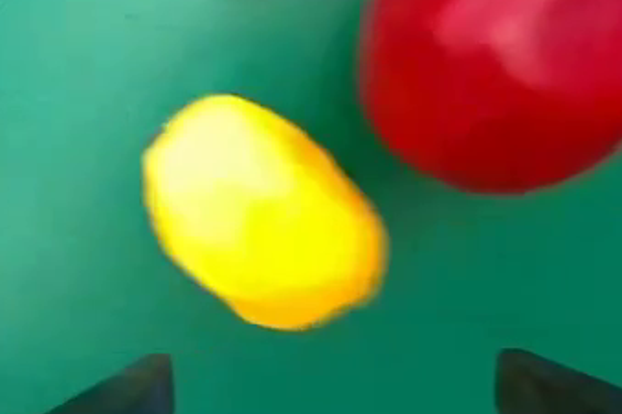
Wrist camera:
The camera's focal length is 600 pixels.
- Sorting by position in the frame with the lowest in the image listed first, which of the yellow lemon or the red fruit seen at 520,54 comes first?
- the yellow lemon
- Ranking the objects by how close they appear to the image's bottom edge, closest first, does the red fruit seen at 520,54 rank above the yellow lemon?
- no
- If the camera were pointing due north, would the yellow lemon be west or east of the red fruit seen at 520,54?
- west
- Seen from the reverse side of a transparent slide of this photo, which side of the yellow lemon is the red fruit seen at 520,54 on: left or right?
- left
